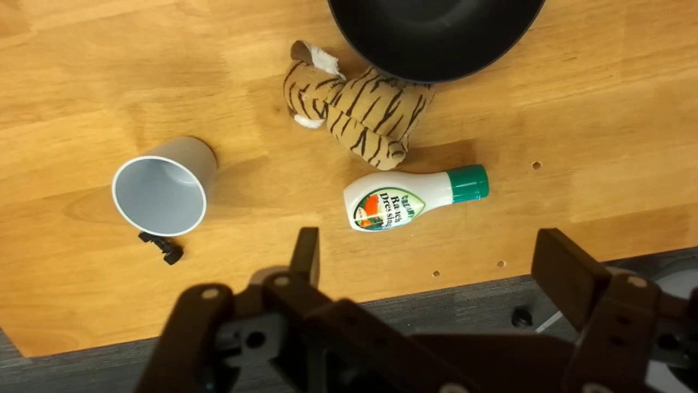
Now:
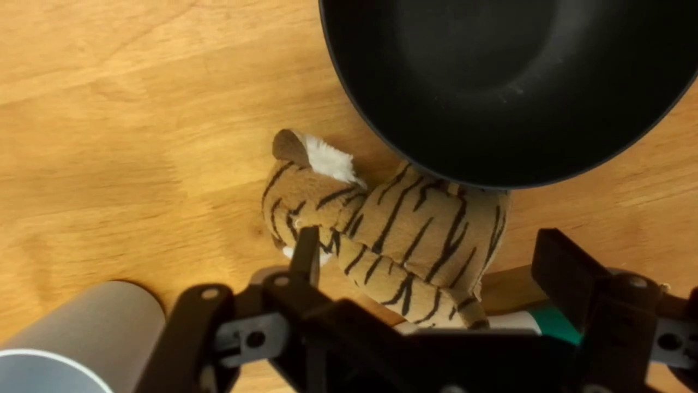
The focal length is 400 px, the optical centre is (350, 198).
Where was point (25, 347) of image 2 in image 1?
[155, 156]
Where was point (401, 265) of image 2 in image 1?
[361, 122]
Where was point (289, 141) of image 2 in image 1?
[301, 48]
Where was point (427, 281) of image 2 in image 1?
[374, 132]
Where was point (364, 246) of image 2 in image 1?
[341, 112]
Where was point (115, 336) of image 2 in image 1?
[196, 161]
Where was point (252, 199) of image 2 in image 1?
[274, 87]
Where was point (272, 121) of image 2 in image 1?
[289, 35]
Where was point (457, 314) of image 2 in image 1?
[390, 151]
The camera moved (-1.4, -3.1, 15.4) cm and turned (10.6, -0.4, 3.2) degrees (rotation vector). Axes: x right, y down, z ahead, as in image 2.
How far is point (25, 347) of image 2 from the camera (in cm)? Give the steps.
Match in image 1: (155, 156)
Lens distortion: small
Corrected for the turn = (155, 156) rotated by (-10.6, 0.4, -3.2) degrees = (158, 241)
Shift in x = 158 - 25 = 133 px
Pixels from centre = 158 - 350 = -192 px
Depth = (focal length · move right - pixels from centre · move ahead) / shift = (400 · (-1.4) - (-192) · 15.4) / 133 = (-560 - (-2956.8)) / 133 = 2396.8 / 133 = 18.0 cm
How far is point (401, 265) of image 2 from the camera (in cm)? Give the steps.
Match in image 1: (361, 122)
Lens distortion: small
Corrected for the turn = (361, 122) rotated by (-10.6, 0.4, -3.2) degrees = (361, 196)
Shift in y = 196 - 265 = -69 px
Pixels from centre = 196 - 198 = -2 px
Depth = (focal length · move down - pixels from centre · move ahead) / shift = (400 · (-3.1) - (-2) · 15.4) / (-69) = (-1240 - (-30.8)) / (-69) = -1209.2 / (-69) = 17.5 cm
